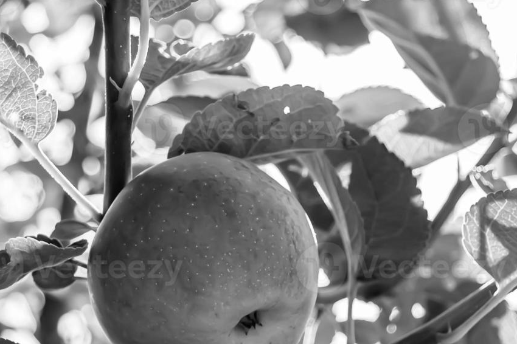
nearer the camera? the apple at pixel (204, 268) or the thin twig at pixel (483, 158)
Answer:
the apple
